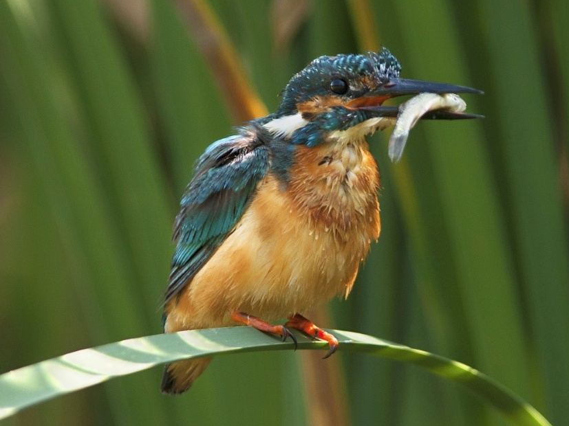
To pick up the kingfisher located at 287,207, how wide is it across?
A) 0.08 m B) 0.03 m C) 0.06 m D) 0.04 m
C
